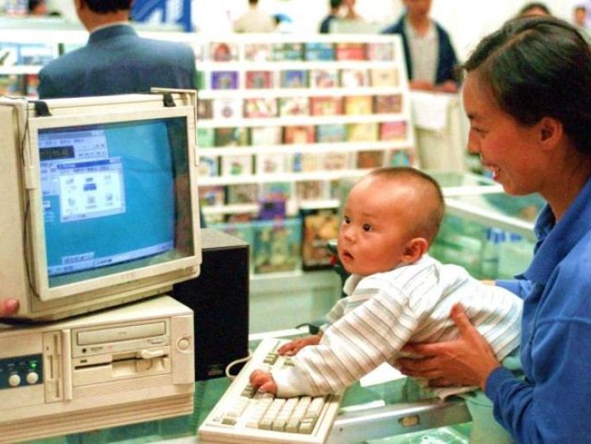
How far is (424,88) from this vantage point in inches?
200

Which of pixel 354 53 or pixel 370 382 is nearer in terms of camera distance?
pixel 370 382

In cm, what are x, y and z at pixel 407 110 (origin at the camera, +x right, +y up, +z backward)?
(60, 59, -467)

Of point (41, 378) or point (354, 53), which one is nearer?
point (41, 378)

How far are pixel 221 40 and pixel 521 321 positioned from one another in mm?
2993

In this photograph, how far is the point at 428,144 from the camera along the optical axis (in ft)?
15.8

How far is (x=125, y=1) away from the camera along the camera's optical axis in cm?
279

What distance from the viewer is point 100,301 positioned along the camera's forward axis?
1445mm

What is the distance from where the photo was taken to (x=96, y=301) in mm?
1438

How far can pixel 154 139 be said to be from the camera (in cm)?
152

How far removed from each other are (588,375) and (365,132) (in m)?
3.40

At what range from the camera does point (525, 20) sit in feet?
4.79

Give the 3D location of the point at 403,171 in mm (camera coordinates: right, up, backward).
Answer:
(201, 94, -1636)

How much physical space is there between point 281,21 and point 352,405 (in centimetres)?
814

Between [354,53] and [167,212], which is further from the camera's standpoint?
[354,53]

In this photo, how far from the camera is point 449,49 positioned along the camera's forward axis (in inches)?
219

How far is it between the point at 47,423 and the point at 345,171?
10.8ft

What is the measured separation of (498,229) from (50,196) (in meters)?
2.30

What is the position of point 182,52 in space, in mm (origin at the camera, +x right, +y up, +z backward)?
(-363, 544, -2831)

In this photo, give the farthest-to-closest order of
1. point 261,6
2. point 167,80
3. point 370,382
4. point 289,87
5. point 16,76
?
point 261,6, point 289,87, point 16,76, point 167,80, point 370,382

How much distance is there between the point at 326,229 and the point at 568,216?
10.1 ft

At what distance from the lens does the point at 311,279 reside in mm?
4492

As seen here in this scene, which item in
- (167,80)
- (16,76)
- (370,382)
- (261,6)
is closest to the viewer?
(370,382)
